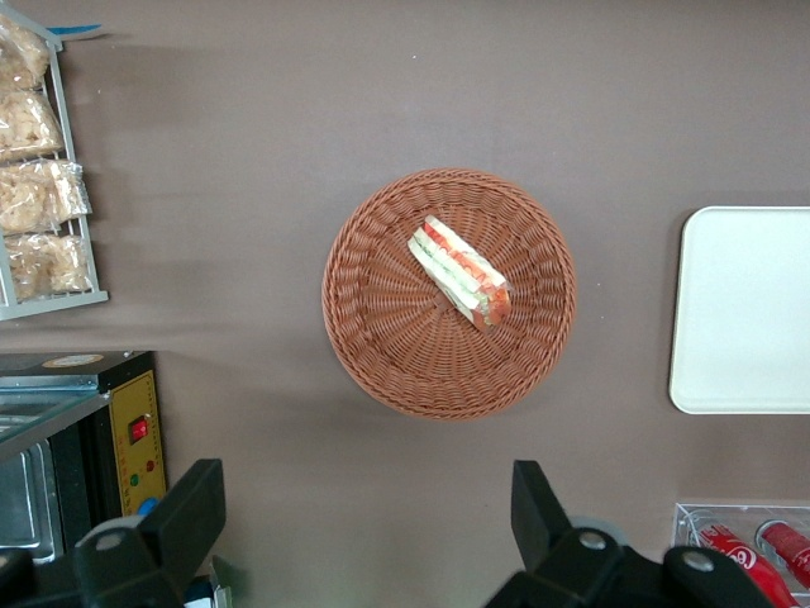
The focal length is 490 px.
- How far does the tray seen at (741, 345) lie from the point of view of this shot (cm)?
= 63.1
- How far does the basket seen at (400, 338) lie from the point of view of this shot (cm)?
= 62.2
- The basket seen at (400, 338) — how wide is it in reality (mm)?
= 292
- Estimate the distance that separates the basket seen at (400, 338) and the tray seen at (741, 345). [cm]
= 44.1
